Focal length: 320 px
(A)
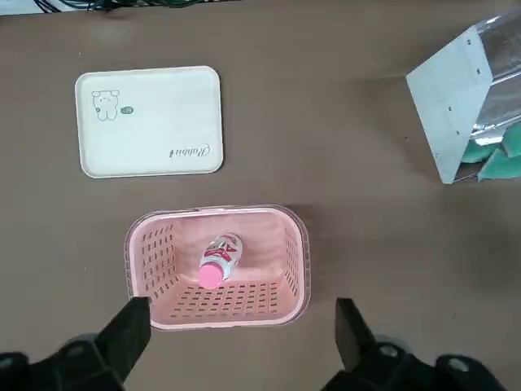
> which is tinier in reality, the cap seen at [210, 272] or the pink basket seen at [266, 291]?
the cap
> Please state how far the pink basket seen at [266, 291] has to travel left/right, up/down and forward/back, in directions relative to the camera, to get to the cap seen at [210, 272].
87 mm to the left, 72 mm up, 151 mm back
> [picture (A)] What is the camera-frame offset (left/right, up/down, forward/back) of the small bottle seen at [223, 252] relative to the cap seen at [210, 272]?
13 mm to the right, 21 mm up, 54 mm forward
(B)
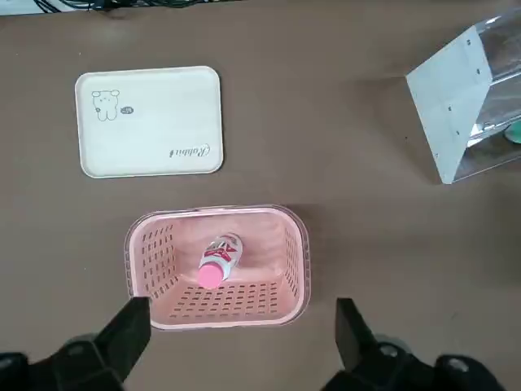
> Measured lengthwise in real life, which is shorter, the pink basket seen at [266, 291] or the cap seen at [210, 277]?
the cap
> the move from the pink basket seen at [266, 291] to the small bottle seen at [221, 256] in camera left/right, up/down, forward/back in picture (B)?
75 mm to the left, 90 mm up, 111 mm back
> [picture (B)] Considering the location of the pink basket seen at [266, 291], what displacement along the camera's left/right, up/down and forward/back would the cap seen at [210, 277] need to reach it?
87 mm to the right, 65 mm down, 153 mm forward
